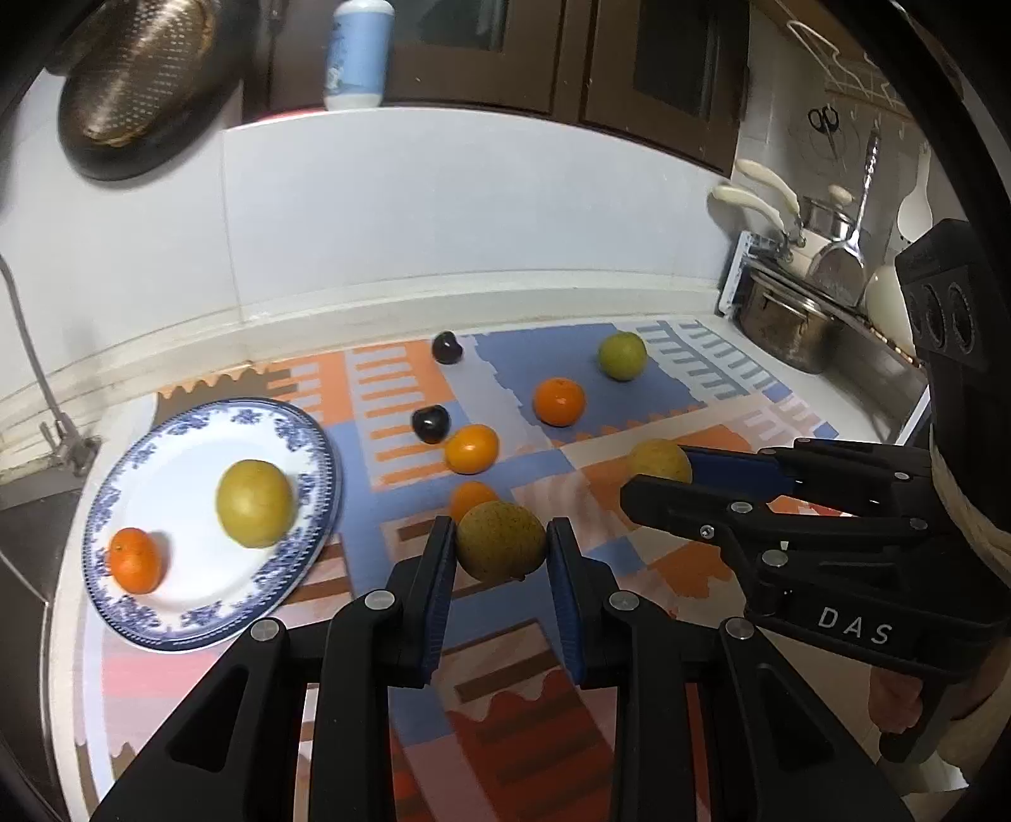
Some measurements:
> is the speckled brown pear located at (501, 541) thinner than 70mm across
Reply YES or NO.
YES.
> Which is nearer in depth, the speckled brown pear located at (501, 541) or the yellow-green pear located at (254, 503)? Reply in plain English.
Going with the speckled brown pear.
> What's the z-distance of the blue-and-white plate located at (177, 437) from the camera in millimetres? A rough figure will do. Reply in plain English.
It's about 239mm away.
